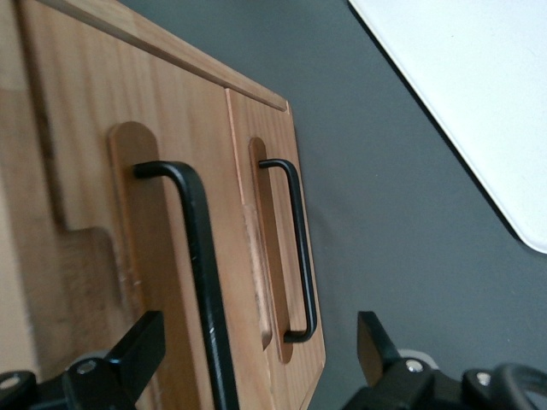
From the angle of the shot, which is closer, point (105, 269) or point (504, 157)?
point (105, 269)

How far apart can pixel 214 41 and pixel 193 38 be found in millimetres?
32

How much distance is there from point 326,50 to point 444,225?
0.24m

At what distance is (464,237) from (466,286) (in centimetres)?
5.6

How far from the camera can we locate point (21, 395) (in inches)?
3.49

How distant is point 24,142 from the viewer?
0.379 feet

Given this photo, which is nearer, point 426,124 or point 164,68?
point 164,68

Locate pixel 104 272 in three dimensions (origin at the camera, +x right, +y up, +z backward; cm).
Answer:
(-7.2, -2.8, -13.7)

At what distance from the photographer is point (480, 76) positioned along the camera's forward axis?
336 mm

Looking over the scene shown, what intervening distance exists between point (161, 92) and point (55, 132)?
2.86 inches

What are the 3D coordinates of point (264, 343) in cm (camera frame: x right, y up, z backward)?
(-1.0, -11.2, -26.7)

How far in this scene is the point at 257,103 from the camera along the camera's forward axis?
311mm

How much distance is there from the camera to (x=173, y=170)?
147 millimetres

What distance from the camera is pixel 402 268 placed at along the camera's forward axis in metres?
0.39

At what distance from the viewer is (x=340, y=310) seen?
1.382 feet

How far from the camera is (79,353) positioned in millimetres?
124

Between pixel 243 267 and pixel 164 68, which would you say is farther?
pixel 243 267

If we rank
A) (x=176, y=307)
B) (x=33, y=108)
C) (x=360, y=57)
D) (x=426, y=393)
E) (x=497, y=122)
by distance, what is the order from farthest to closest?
(x=360, y=57), (x=497, y=122), (x=176, y=307), (x=33, y=108), (x=426, y=393)

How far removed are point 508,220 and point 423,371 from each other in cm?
32.5

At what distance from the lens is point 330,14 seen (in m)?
0.38

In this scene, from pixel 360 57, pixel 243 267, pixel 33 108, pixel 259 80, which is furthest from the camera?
pixel 259 80

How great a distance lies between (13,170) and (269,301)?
0.701 ft

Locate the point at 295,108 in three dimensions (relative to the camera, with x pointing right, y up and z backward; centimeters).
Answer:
(2.2, 12.1, -40.9)
